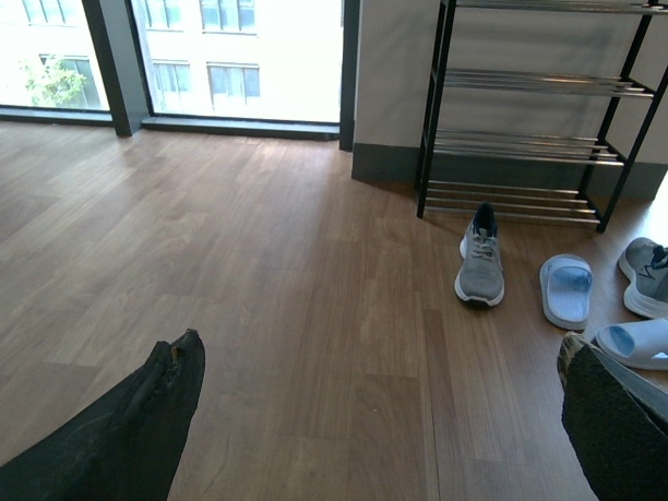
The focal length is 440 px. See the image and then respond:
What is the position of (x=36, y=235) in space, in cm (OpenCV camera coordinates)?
(-75.4, -3.9, 110.3)

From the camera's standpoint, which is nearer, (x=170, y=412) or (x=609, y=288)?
(x=170, y=412)

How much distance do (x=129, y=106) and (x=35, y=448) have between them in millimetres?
1988

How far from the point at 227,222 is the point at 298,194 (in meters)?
0.238

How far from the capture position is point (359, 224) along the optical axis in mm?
1137

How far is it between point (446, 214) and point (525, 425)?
0.644 m

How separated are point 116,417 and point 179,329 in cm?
79.5

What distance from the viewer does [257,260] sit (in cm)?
100.4

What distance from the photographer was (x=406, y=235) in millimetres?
1087

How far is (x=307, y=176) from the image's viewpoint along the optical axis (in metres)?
1.402

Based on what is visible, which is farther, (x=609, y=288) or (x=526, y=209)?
(x=526, y=209)

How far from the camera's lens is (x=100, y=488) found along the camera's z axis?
6.3cm

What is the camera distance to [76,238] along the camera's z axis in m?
1.088

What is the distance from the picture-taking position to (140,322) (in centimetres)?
83.1

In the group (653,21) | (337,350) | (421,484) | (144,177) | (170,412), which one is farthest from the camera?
(144,177)

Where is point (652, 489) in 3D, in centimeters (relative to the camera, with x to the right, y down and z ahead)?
(5.4, 4.0, 7.2)

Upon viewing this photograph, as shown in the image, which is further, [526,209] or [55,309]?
[526,209]

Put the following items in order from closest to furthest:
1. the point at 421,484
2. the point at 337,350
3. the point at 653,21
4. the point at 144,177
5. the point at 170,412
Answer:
the point at 170,412, the point at 421,484, the point at 337,350, the point at 653,21, the point at 144,177

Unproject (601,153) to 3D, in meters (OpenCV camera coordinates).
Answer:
(0.758, -0.274, 1.216)

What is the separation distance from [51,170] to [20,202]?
0.232 metres

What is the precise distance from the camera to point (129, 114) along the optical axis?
1.790 metres

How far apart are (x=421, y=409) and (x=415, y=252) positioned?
43.1 centimetres

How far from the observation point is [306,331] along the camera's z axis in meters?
0.811
